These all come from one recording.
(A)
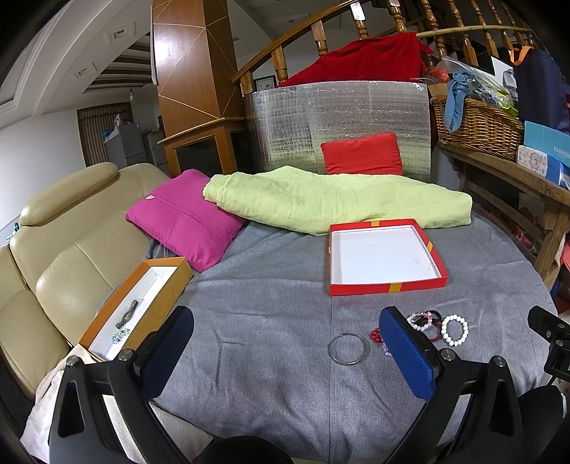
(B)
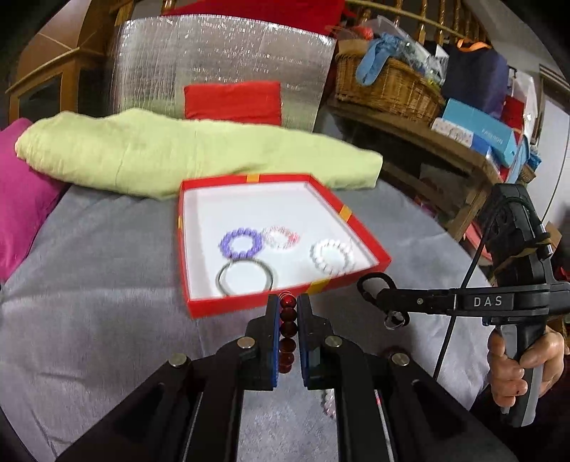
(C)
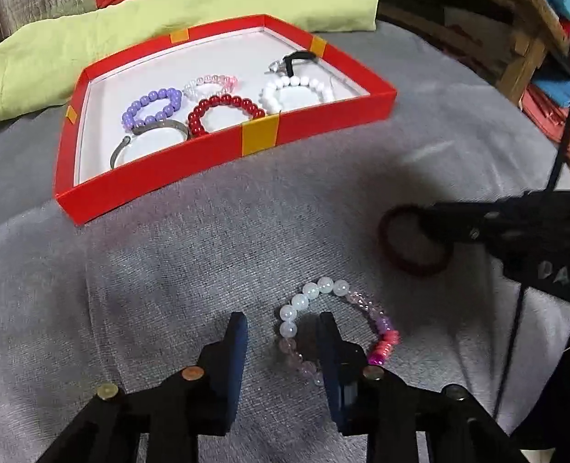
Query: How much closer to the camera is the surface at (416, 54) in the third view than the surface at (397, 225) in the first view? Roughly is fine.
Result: 9 inches
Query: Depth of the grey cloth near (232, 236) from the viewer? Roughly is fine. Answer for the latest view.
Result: 6 inches
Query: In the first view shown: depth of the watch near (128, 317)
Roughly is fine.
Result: 18 inches
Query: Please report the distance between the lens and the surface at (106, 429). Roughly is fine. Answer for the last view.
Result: 2 inches
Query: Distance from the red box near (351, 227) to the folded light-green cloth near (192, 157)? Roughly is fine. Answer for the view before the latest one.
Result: 13 inches
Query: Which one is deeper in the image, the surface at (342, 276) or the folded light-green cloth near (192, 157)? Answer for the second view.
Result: The folded light-green cloth near (192, 157)
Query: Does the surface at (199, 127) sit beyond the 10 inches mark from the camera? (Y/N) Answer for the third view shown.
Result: N
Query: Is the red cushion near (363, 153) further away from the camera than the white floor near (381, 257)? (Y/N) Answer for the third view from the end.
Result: Y
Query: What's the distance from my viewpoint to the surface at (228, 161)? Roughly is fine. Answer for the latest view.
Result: 7 inches
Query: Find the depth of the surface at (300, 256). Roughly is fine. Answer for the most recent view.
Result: 6 inches
